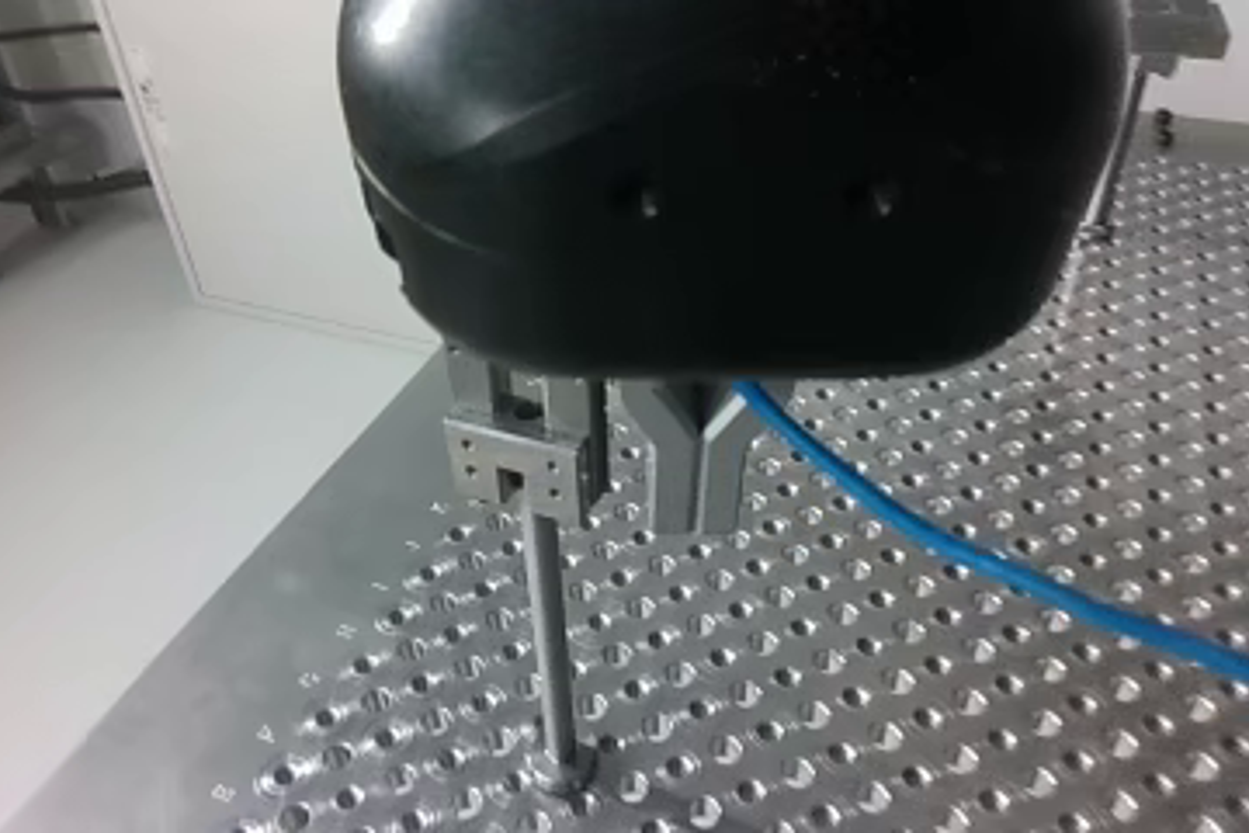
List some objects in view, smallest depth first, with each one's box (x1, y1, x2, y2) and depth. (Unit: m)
- metal post stand: [520, 493, 597, 795], 0.285 m
- white cabinet: [97, 0, 434, 344], 1.505 m

